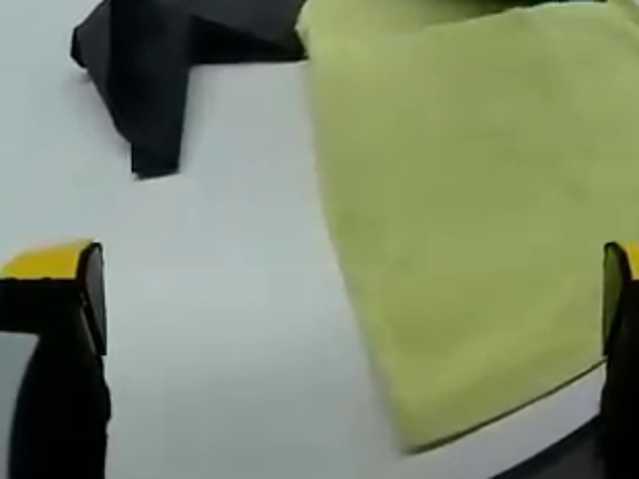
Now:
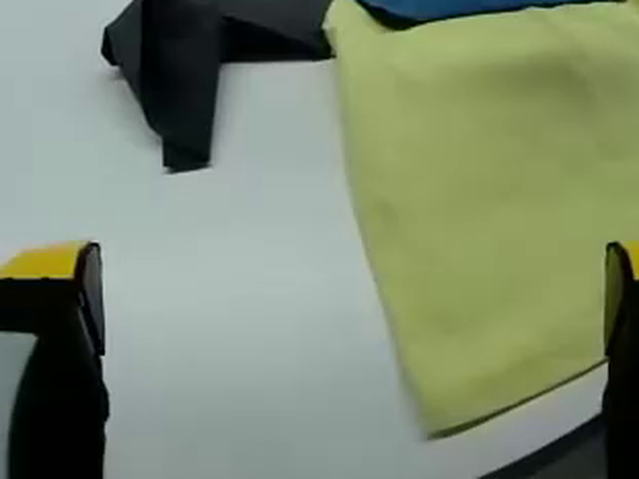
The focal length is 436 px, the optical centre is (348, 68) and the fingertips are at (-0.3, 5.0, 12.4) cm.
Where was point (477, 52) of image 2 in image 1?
[452, 52]
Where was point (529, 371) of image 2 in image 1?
[509, 382]
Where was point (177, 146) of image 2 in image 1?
[146, 152]
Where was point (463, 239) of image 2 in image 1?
[438, 246]
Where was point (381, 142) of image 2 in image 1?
[353, 146]
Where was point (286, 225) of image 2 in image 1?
[257, 232]
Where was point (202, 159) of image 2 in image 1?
[171, 165]
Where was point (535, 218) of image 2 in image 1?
[511, 224]
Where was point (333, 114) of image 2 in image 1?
[306, 116]
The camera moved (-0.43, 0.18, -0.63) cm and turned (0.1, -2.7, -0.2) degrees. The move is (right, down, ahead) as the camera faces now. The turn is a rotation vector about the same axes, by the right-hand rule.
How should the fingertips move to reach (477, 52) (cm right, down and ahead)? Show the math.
Match in image 1: (452, 52)
Lens distortion: small
With the camera's turn undone = (452, 52) rotated by (-0.1, 2.7, 0.2) degrees = (474, 53)
Disparity in x = 474 - 477 = -3 px, too small to triangulate
Depth by eye ~ 29.3 cm
Right of the camera ~ 9.0 cm
Down from the camera ~ -1.1 cm
Offset = (right, down, depth) - fingertips = (9.0, -1.1, 29.3) - (-0.3, 5.0, 12.4) = (9.3, -6.1, 16.9) cm
Would the fingertips close on that exact spot? no
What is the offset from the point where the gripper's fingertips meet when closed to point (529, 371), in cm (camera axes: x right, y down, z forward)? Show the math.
Match in image 1: (509, 382)
Lens distortion: too large to triangulate
Depth by eye ~ 13.6 cm
Right of the camera ~ 7.5 cm
Down from the camera ~ 12.5 cm
Offset = (right, down, depth) - fingertips = (7.5, 12.5, 13.6) - (-0.3, 5.0, 12.4) = (7.8, 7.5, 1.2) cm
Would the fingertips close on that exact spot? no
